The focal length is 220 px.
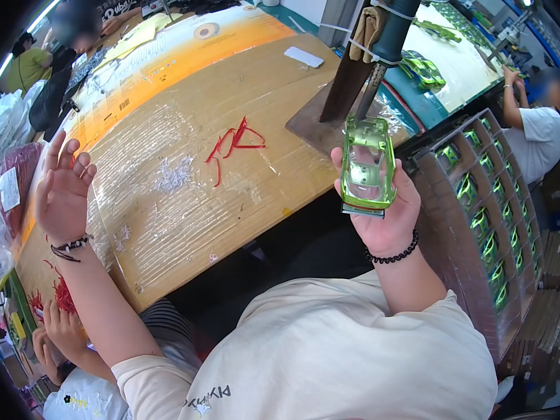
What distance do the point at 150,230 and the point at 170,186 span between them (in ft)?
0.231

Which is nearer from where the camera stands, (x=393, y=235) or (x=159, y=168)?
(x=393, y=235)

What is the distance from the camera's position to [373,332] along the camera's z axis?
202 millimetres

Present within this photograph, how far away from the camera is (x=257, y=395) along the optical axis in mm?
167

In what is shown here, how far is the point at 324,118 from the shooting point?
0.296 meters

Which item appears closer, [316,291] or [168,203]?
[168,203]

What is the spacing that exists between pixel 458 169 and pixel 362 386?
0.476 m

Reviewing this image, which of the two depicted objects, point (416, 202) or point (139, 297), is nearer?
point (416, 202)

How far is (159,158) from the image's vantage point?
28.8cm

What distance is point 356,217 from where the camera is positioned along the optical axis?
0.250m

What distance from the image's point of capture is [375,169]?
0.221 metres

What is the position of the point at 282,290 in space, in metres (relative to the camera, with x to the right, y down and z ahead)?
(0.004, 0.151, 0.388)

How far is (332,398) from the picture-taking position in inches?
5.92

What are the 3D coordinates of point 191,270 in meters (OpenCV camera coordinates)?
(-0.122, 0.082, 0.268)

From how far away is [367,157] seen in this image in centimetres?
25.6

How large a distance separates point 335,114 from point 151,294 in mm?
383

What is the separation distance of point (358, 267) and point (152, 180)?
0.416m

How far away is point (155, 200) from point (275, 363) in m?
0.273

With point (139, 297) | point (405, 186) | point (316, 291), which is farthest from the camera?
point (316, 291)

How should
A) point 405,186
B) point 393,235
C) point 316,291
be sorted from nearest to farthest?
1. point 405,186
2. point 393,235
3. point 316,291

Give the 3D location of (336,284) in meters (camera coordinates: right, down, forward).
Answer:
(0.107, 0.144, 0.387)

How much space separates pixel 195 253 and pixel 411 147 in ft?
1.659

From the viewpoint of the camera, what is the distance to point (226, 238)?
278mm
